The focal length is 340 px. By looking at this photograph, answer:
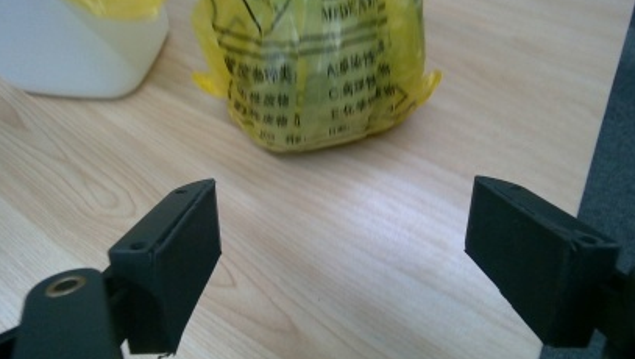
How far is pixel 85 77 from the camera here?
22.3cm

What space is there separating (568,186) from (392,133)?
112 mm

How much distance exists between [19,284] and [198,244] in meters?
0.160

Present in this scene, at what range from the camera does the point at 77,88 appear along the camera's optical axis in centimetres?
23.2

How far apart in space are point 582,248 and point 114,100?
27.6 centimetres

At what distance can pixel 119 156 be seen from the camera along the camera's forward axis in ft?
0.713

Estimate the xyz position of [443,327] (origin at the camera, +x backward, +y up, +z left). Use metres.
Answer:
(-0.165, -0.072, -0.062)

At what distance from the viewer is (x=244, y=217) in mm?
196

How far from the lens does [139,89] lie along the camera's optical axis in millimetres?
250

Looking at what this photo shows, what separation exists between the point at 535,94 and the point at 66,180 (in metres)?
0.326

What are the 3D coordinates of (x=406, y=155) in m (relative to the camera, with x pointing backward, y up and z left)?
(-0.219, 0.016, -0.057)

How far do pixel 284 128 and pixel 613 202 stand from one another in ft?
3.823

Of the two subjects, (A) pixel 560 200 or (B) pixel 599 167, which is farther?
(B) pixel 599 167

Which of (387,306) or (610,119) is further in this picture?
(610,119)

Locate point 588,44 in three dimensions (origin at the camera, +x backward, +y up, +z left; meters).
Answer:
(-0.279, 0.112, -0.225)

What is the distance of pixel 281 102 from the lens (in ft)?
0.570

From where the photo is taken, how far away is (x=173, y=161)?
21.6 centimetres

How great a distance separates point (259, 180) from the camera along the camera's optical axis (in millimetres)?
209

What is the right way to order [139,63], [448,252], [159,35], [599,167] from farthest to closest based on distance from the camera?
[599,167]
[159,35]
[139,63]
[448,252]

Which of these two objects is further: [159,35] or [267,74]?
[159,35]

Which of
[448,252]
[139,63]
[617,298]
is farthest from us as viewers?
[139,63]

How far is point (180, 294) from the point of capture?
7.4 cm

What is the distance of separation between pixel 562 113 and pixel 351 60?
172 mm
